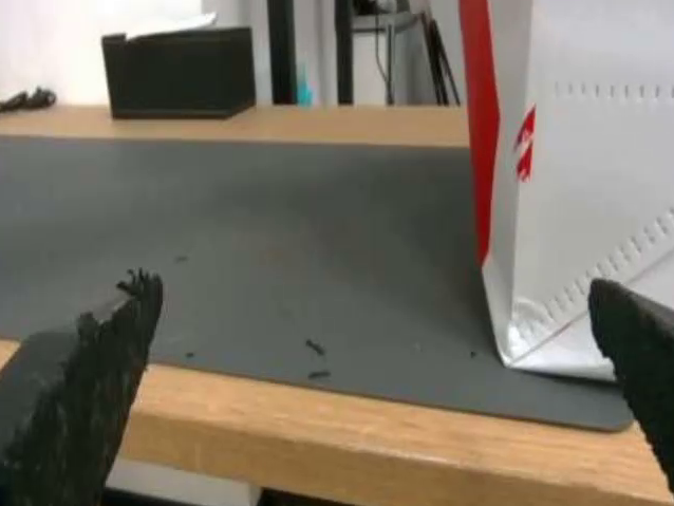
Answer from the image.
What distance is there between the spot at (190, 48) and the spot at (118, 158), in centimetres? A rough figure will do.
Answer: 22 cm
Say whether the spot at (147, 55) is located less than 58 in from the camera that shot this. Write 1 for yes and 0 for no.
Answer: 1
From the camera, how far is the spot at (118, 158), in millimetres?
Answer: 616 mm
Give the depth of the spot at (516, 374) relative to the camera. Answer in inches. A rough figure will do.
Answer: 10 in
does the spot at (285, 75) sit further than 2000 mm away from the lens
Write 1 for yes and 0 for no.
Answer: 0
